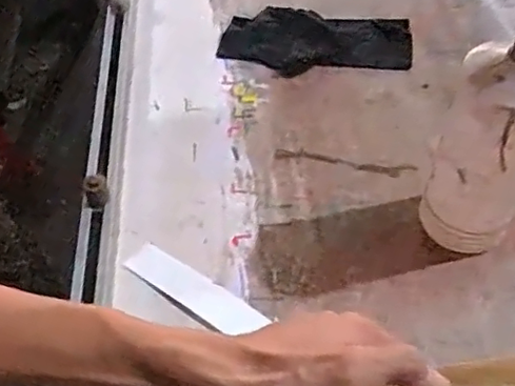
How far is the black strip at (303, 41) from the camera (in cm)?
85.7
